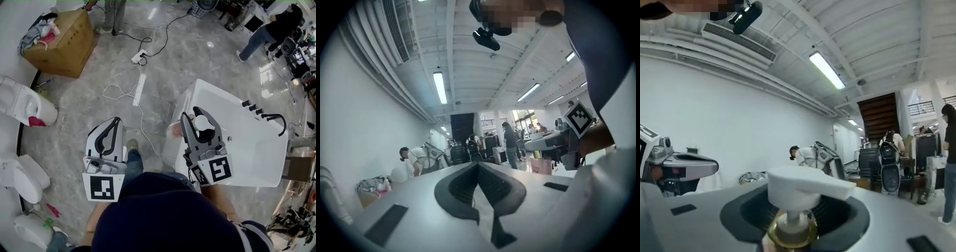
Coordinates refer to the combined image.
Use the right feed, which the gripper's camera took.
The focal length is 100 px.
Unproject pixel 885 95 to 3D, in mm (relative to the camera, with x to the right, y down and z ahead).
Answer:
(2981, -1043, 2793)

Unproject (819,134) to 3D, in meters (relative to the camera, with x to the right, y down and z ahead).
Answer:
(0.829, 0.310, 3.853)

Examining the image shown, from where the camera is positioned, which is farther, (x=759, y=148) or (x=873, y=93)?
(x=873, y=93)

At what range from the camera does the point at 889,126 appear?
10.528 ft

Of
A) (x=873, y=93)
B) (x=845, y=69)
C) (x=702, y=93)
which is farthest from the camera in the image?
(x=873, y=93)

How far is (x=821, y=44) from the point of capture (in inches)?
60.85

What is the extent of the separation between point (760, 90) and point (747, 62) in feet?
2.602

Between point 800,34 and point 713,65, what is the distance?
1698 mm

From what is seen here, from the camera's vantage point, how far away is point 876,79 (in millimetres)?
2335

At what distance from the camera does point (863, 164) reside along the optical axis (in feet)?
8.976

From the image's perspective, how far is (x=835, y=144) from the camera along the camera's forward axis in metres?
4.602

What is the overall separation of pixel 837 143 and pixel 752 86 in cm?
437.7

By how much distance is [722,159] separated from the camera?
154.0 centimetres

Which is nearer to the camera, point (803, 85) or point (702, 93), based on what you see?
point (702, 93)

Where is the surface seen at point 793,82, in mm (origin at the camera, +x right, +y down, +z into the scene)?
(-108, -1195, 2696)

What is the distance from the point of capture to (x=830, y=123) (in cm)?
459.6

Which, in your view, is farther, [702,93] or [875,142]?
[875,142]

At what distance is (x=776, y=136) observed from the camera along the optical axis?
2474 mm

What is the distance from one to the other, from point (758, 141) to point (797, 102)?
159.4cm

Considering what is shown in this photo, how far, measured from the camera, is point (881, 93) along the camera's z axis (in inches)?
98.51

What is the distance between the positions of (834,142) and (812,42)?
4056 mm

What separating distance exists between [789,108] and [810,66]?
1315mm

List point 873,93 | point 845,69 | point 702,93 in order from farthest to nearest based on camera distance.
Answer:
point 873,93 > point 845,69 > point 702,93
